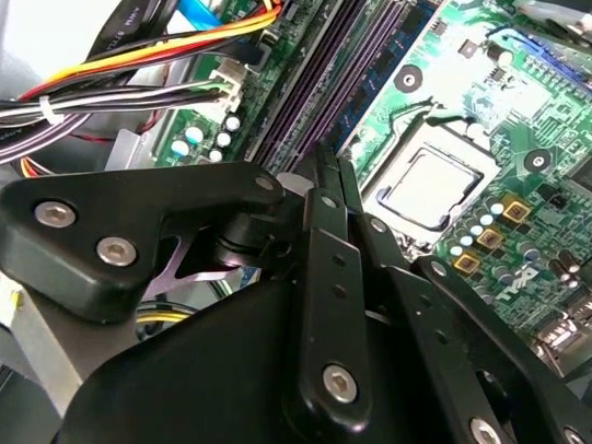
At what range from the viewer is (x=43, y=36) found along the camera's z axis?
0.191m

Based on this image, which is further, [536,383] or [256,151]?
[256,151]

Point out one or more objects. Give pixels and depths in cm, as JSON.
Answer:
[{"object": "thin dark blue-green ram", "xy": [411, 26], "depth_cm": 16.6}]

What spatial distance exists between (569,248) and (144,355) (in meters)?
0.235

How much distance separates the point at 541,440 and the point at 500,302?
18.4cm

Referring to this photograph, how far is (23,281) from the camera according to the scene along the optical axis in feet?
0.235

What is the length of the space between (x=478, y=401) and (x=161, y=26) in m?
0.130

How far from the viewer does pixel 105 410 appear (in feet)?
0.179

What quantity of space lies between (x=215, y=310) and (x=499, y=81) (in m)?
0.163

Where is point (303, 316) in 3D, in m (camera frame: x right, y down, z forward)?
(0.001, 0.016, 0.075)

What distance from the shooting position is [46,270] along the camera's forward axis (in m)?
0.069

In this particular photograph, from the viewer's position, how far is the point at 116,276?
0.227 feet

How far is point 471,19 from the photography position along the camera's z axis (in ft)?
0.553

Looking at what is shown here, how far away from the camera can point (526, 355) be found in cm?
9.9

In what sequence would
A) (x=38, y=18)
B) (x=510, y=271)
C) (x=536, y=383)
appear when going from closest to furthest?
(x=536, y=383) < (x=38, y=18) < (x=510, y=271)

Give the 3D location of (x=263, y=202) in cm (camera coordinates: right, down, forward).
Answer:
(-0.8, -0.5, 10.9)

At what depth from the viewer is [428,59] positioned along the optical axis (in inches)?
6.99

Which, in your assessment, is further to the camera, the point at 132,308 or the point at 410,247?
the point at 410,247
